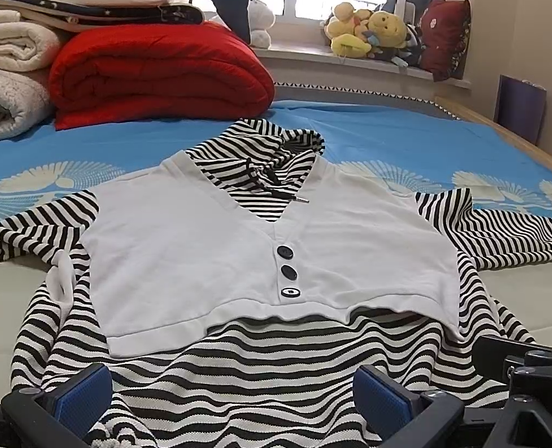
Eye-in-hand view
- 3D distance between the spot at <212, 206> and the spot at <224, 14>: 80 cm
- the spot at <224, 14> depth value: 108 cm
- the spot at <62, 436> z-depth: 7 cm
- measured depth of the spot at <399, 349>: 34 cm
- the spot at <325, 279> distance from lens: 43 cm
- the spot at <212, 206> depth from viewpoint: 56 cm
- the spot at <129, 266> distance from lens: 42 cm
